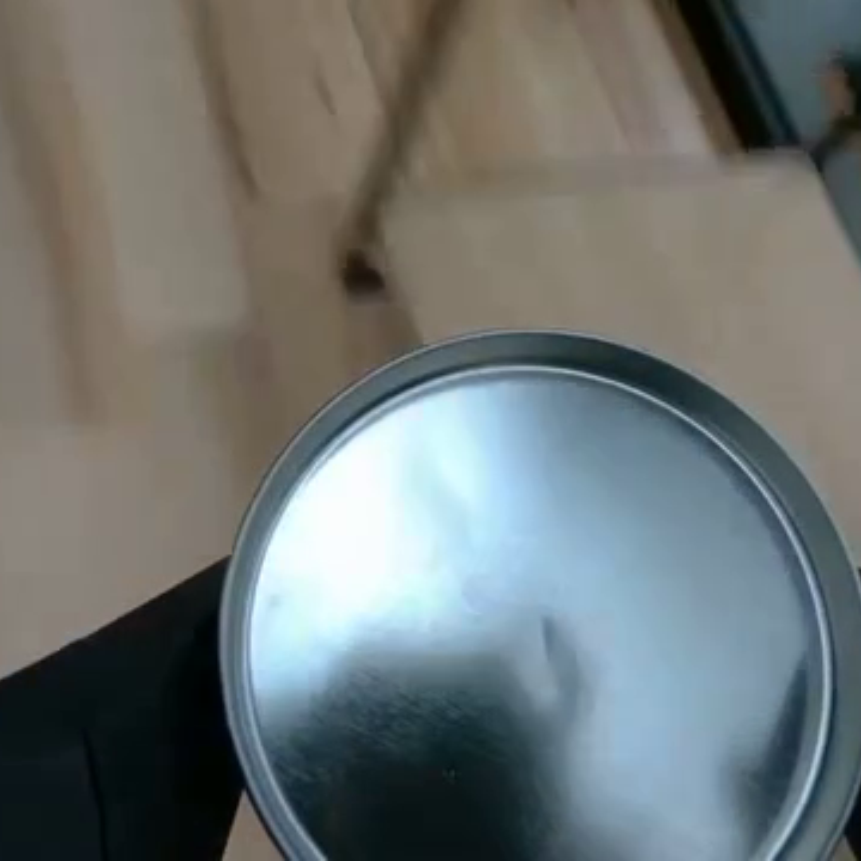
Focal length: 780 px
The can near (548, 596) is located 2.4 centimetres from the end effector's fingertips.
